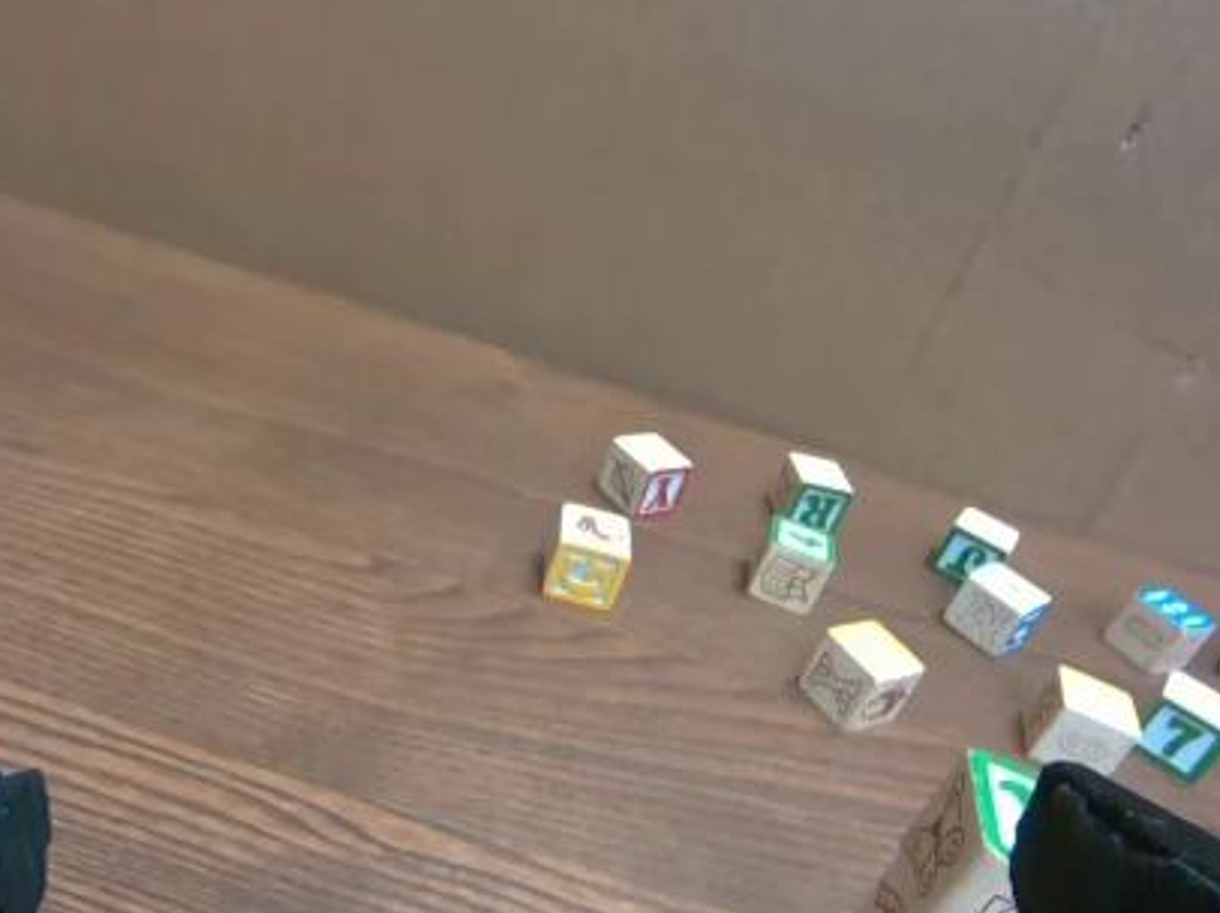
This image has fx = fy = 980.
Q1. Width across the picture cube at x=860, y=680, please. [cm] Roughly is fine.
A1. 4 centimeters.

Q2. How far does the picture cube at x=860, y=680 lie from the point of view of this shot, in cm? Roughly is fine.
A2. 38 centimeters.

